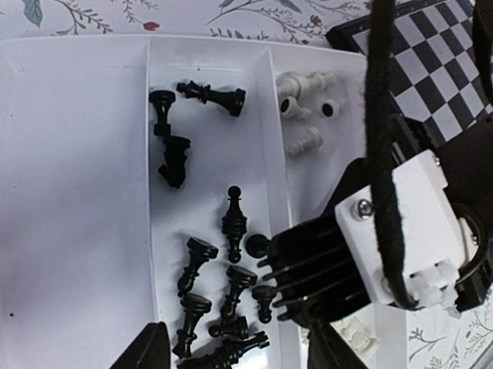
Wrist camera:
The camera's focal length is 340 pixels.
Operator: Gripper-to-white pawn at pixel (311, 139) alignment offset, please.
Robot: Right by 2.0 inches, then up by 0.1 inches
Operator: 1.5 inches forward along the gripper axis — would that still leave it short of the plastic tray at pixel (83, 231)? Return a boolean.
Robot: True
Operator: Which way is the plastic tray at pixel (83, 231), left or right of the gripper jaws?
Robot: Left
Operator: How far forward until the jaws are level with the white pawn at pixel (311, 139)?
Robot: Around 6.4 inches
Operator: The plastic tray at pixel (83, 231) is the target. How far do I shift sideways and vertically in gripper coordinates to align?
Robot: Left by 3.8 inches, then down by 1.2 inches
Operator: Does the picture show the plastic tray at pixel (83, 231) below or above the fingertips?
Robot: Above
